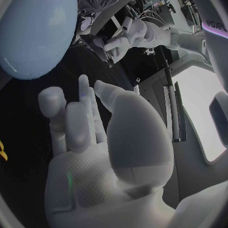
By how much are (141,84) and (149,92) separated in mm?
764

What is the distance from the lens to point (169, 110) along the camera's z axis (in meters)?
0.470

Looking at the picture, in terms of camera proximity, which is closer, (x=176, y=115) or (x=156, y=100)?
(x=176, y=115)

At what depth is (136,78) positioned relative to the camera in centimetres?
300.6

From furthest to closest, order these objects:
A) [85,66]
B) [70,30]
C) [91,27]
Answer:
[85,66] → [91,27] → [70,30]

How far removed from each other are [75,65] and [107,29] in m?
2.316

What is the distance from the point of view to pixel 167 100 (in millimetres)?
495

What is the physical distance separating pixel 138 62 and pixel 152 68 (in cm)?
56.2

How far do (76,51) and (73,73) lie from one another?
41.4cm

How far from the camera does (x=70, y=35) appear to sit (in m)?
0.089

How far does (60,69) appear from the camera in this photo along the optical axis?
2.044 ft

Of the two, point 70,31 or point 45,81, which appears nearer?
point 70,31

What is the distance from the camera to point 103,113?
1.036 metres

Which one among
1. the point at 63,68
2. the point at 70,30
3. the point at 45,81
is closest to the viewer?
the point at 70,30

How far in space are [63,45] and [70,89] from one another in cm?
72.2

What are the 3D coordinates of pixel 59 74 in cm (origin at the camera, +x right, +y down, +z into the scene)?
(-56.8, -32.3, 60.5)

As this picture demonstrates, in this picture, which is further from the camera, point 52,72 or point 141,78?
point 141,78

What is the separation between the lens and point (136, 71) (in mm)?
2836

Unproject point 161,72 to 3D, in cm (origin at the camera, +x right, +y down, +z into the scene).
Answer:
(184.9, -123.8, 234.7)

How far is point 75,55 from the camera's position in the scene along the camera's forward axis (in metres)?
0.873

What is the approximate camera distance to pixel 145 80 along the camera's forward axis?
2872 millimetres

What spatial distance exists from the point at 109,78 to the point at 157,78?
1905 millimetres

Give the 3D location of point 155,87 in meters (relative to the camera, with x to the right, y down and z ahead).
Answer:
(1.403, -0.691, 2.215)
